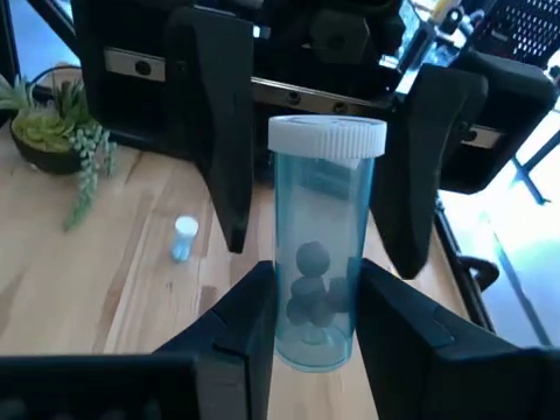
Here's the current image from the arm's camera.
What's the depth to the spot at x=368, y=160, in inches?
3.3 inches.

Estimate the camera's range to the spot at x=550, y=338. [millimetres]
1843 millimetres.

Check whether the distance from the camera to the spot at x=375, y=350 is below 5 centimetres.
No.

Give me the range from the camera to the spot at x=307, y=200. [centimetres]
8.6 centimetres.

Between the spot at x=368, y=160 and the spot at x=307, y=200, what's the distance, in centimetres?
1.6 centimetres.

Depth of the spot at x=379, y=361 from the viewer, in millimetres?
83 millimetres.

